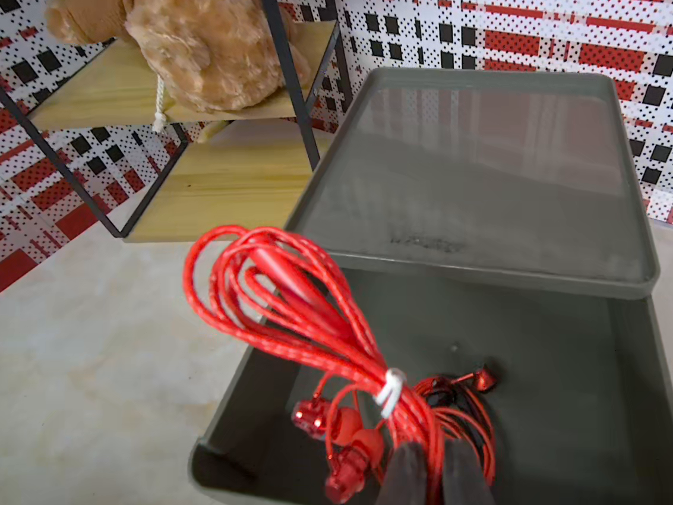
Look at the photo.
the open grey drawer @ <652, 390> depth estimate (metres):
0.156
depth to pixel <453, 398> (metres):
0.215
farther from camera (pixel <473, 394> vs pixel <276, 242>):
pixel <473, 394>
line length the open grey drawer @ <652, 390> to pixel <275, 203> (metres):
0.507
